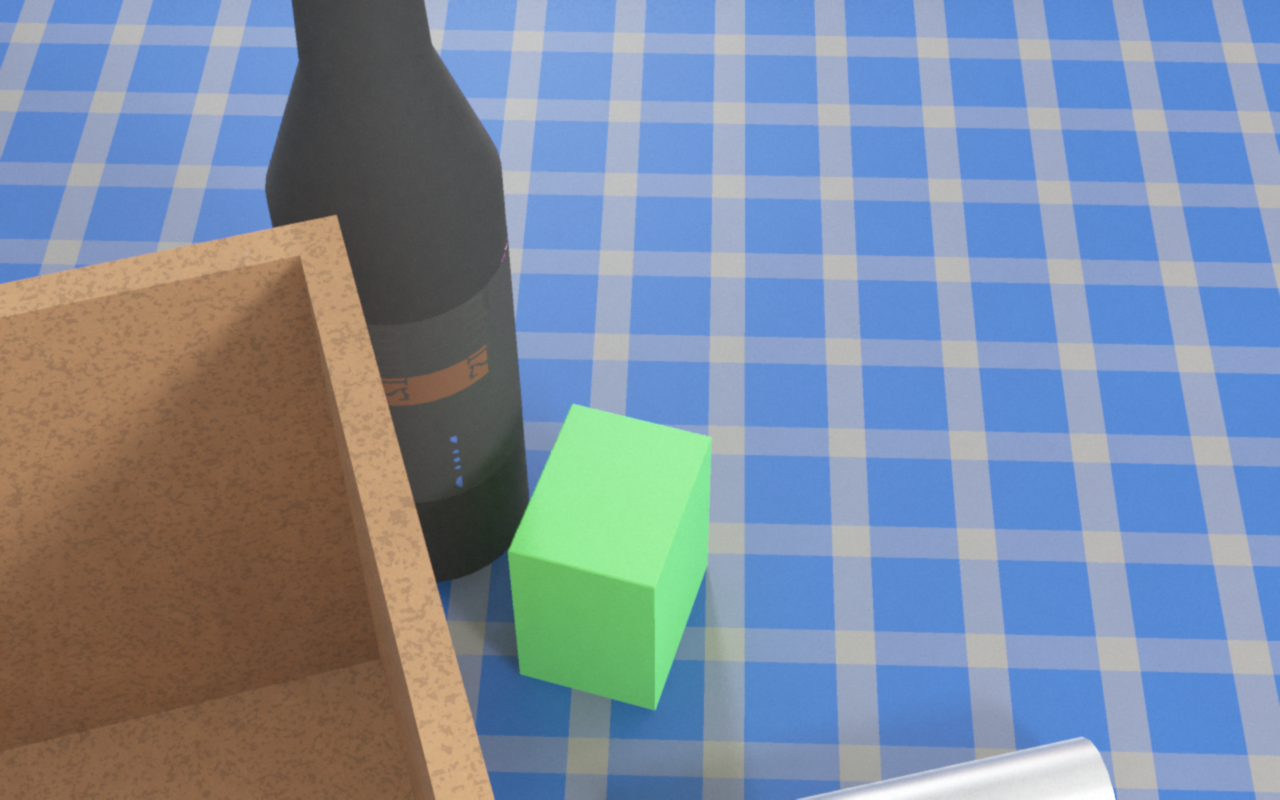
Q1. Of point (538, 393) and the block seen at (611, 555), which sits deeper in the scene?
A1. point (538, 393)

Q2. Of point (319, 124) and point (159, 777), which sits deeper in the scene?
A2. point (159, 777)

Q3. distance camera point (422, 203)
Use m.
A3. 0.486

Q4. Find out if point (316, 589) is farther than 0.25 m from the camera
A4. yes

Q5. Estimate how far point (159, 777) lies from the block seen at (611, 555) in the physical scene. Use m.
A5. 0.142

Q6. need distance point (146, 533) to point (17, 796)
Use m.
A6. 0.098

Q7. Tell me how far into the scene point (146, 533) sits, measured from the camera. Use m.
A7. 0.505

